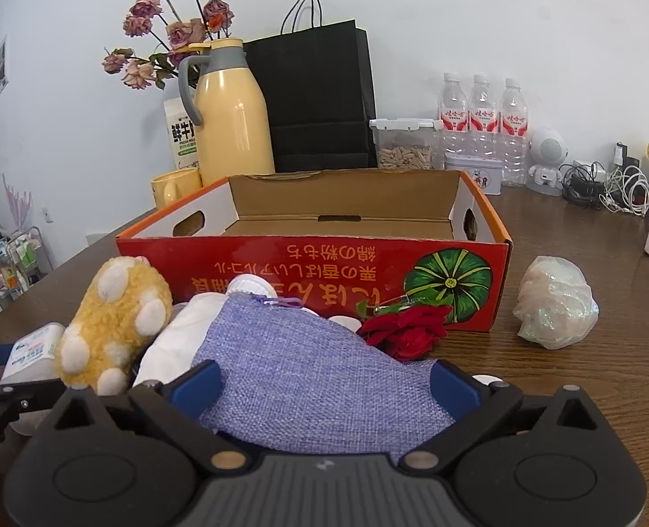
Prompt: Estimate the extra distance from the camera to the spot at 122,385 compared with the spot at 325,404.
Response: around 0.036 m

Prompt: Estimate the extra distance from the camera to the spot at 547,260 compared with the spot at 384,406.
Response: around 0.065 m

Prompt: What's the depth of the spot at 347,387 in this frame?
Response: around 0.141 m

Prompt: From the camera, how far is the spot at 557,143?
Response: around 0.494 m

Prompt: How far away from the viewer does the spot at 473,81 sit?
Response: around 0.552 m

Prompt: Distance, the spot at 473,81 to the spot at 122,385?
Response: around 0.736 m

